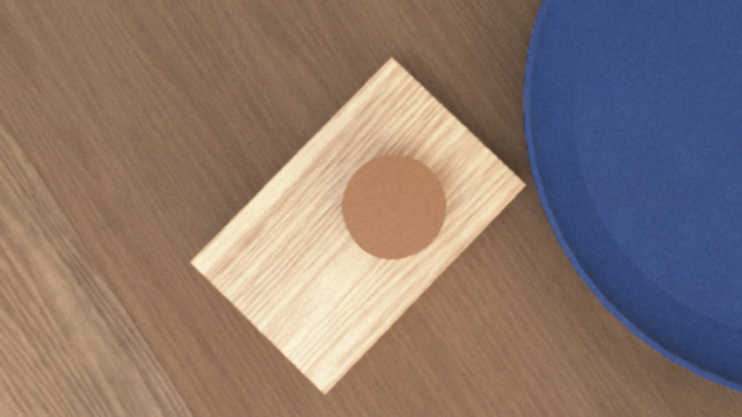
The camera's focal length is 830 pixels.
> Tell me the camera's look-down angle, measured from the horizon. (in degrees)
86°.
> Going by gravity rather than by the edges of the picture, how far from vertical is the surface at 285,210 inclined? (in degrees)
90°.
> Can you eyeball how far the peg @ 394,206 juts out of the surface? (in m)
0.031 m.
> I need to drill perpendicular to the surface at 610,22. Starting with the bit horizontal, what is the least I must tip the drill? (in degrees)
90°.
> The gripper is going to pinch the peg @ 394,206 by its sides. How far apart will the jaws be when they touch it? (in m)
0.034 m.
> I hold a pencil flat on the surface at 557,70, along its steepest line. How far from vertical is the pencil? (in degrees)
66°.
